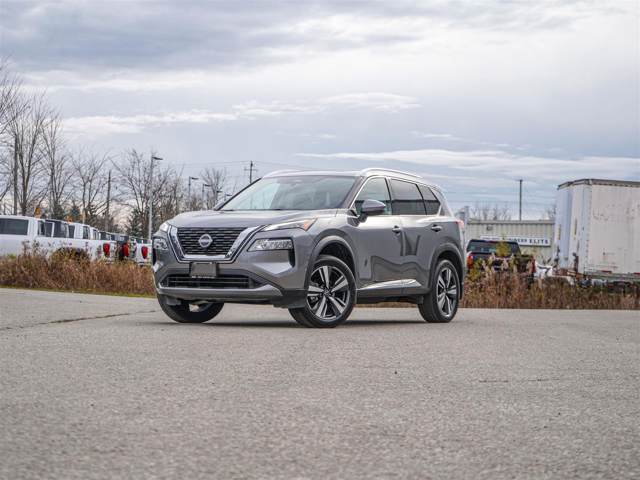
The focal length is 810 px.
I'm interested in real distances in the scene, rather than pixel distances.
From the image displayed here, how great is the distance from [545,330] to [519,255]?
8791 mm

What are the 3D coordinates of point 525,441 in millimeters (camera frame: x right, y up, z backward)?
(954, -934, -3736)

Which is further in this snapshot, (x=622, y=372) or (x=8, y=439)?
(x=622, y=372)

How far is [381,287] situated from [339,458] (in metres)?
6.40

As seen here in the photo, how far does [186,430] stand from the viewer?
3.74m

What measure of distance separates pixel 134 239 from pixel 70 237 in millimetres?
31469

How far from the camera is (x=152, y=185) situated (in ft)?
211

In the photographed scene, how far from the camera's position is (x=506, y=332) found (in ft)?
30.8

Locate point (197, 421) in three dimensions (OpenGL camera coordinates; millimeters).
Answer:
(-601, -884, -3938)

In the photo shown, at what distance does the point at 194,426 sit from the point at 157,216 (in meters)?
65.6

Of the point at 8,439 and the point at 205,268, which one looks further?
the point at 205,268

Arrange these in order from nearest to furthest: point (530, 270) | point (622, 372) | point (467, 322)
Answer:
point (622, 372)
point (467, 322)
point (530, 270)

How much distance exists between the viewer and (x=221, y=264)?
8.48 m

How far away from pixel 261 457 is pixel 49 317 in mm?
6692

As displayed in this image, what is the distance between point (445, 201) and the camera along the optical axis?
11.6 m

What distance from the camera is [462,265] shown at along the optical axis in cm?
1145

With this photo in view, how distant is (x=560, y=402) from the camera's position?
4.75 meters

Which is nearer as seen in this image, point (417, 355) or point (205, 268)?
point (417, 355)

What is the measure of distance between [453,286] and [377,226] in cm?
209

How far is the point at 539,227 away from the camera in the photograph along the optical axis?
4653cm

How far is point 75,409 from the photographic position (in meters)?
4.10

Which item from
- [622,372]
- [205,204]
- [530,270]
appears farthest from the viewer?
[205,204]

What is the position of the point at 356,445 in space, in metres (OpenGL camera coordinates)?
(0.16, -0.91, -3.55)
